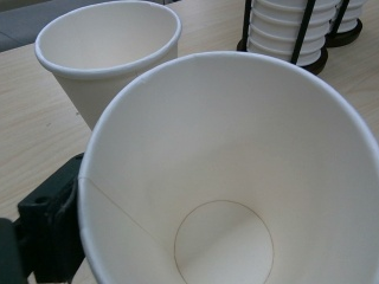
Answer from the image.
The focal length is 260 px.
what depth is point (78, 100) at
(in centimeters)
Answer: 15.0 centimeters
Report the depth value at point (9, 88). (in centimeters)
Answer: 30.5 centimeters
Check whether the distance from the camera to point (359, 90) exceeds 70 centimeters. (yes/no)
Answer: no
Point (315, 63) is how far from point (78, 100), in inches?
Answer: 9.9 inches
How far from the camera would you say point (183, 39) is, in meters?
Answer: 0.362 meters
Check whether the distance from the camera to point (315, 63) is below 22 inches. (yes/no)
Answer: yes
